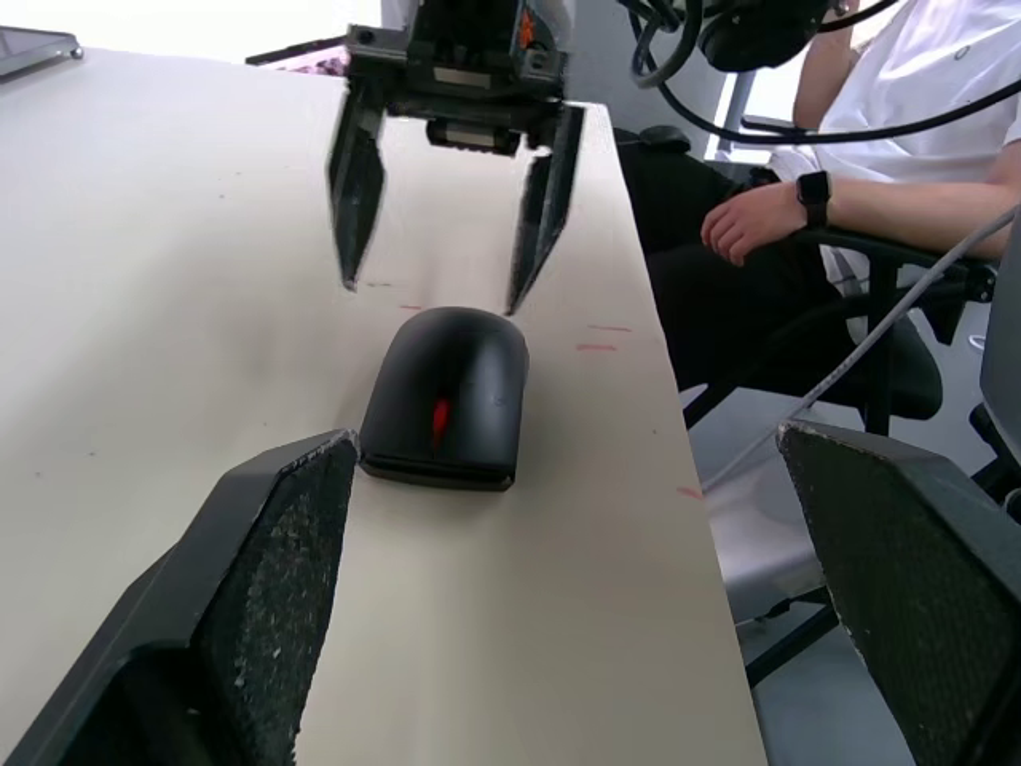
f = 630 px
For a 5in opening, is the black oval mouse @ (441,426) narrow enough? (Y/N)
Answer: Y
